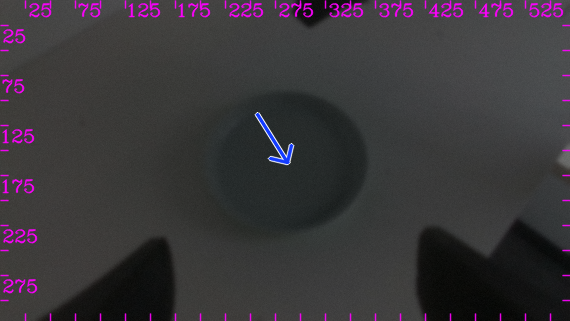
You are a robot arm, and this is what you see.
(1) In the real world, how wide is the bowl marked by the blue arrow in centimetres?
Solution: 19.1 centimetres
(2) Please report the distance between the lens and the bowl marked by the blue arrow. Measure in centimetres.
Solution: 48.6 centimetres
